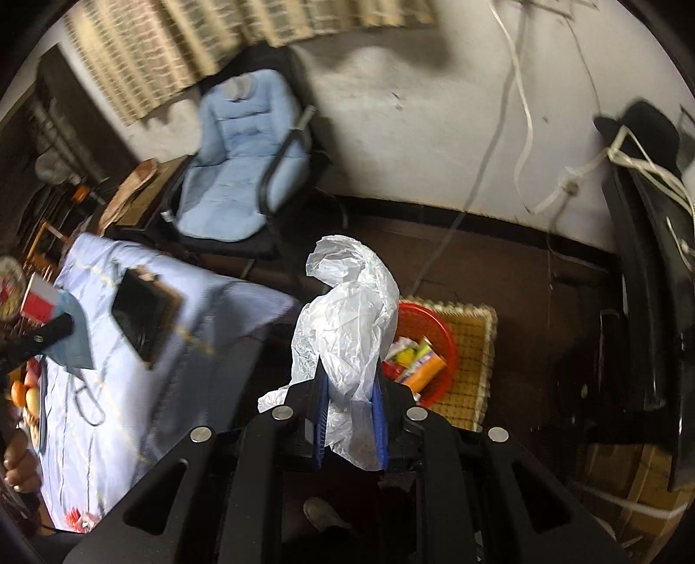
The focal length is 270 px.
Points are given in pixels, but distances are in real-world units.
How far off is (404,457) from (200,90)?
1.18 metres

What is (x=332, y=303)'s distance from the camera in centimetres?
11.8

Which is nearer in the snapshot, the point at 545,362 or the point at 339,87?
the point at 339,87

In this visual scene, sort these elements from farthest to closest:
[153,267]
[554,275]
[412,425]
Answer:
[554,275] → [153,267] → [412,425]

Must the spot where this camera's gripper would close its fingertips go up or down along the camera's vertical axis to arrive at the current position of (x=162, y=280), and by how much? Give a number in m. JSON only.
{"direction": "up", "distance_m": 0.057}

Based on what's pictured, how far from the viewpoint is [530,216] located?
0.85m

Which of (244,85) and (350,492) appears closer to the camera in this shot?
(244,85)

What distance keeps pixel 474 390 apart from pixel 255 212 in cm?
77.7

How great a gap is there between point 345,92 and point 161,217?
3.613 feet

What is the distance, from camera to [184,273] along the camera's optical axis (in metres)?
0.27

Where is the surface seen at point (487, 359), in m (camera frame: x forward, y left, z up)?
(0.603, -0.352, -0.160)

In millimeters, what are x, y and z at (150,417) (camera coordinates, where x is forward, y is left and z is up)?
(199, 204, -124)

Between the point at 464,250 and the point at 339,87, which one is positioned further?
the point at 464,250

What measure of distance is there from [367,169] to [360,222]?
303 millimetres

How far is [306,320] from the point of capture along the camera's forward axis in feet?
0.41

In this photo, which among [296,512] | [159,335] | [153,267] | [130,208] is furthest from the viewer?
[130,208]

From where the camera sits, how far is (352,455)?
0.349 ft

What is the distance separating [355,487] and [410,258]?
933 mm

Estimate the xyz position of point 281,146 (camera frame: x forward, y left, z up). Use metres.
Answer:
(0.630, 0.183, 0.409)

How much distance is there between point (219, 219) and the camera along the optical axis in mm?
773

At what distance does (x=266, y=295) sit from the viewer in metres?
0.28

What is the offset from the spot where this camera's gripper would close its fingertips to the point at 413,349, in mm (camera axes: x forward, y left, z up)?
(395, -130, -71)

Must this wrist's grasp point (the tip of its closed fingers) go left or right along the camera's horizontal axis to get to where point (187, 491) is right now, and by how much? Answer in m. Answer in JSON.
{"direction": "left", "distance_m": 0.037}

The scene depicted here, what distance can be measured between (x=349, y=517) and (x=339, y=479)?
0.16 meters

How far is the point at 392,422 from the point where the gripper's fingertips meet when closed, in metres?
0.06

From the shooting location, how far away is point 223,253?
791 millimetres

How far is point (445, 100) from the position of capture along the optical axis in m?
0.59
